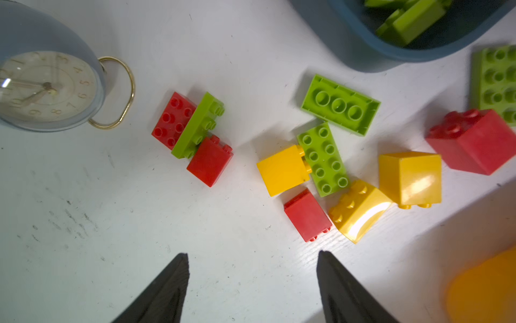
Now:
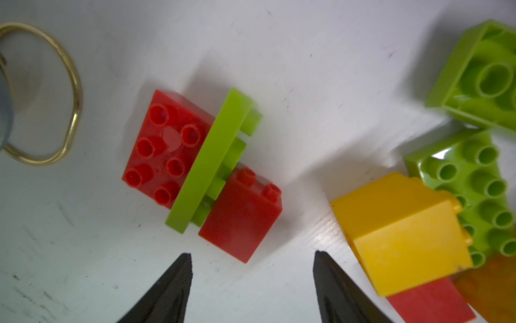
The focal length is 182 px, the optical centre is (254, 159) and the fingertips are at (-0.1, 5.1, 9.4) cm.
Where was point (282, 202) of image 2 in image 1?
[233, 155]
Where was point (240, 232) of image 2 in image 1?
[208, 168]
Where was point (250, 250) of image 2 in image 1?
[213, 179]
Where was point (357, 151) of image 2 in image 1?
[273, 131]
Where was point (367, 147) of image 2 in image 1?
[277, 130]
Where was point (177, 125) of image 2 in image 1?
[182, 108]
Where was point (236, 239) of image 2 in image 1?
[206, 172]
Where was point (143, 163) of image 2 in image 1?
[164, 125]
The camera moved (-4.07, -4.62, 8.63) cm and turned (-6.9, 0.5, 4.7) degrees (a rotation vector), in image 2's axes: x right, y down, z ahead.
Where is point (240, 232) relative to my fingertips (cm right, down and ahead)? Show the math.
Match in image 1: (208, 168)
Lens distortion: small
With the camera's turn undone = (208, 168) rotated by (6.9, -0.5, -4.7) degrees = (206, 150)
Parallax in y = 150 − 232 = -82 px
Pixels from centre = 150 − 159 = -9 px
Depth = (focal length × move down − pixels from centre × move ahead) ÷ parallax = (182 × (-4.62) − (-9) × 8.63) ÷ (-82) = (-840.84 − (-77.67)) ÷ (-82) = -763.17 ÷ (-82) = 9.3 cm
Right of the camera ≈ -0.7 cm
Down from the camera ≈ 3.5 cm
From the fingertips = (right, down, depth) − fingertips = (-0.7, 3.5, 9.3) − (-0.1, 5.1, 9.4) = (-0.6, -1.6, -0.1) cm
Between the fingers? maybe
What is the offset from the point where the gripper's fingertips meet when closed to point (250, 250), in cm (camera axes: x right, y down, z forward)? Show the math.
Match in image 1: (213, 179)
Lens distortion: small
With the camera's turn undone = (213, 179) rotated by (6.9, -0.5, -4.7) degrees = (212, 160)
Parallax in y = 160 − 250 = -90 px
Pixels from centre = 160 − 159 = 1 px
Depth = (focal length × move down − pixels from centre × move ahead) ÷ parallax = (182 × (-4.62) − 1 × 8.63) ÷ (-90) = (-840.84 − 8.63) ÷ (-90) = -849.47 ÷ (-90) = 9.4 cm
Right of the camera ≈ -0.2 cm
Down from the camera ≈ 4.4 cm
From the fingertips = (right, down, depth) − fingertips = (-0.2, 4.4, 9.4) − (-0.1, 5.1, 9.4) = (-0.1, -0.7, 0.0) cm
Between the fingers? yes
